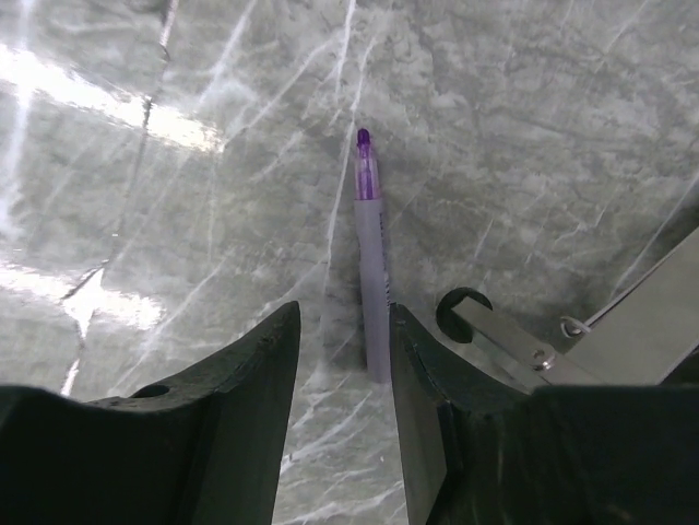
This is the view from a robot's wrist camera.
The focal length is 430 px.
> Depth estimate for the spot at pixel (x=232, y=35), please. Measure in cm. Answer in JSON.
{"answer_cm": 14.6}
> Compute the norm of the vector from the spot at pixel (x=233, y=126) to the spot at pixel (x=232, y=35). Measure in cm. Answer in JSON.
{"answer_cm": 3.0}
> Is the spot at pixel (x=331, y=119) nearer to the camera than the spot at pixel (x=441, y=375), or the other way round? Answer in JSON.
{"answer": "spot at pixel (x=441, y=375)"}
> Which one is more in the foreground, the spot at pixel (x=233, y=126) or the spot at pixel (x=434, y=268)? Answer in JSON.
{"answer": "spot at pixel (x=233, y=126)"}
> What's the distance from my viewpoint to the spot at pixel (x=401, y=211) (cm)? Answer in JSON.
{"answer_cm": 17.3}
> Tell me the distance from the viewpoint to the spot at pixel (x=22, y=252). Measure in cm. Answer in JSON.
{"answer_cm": 14.7}
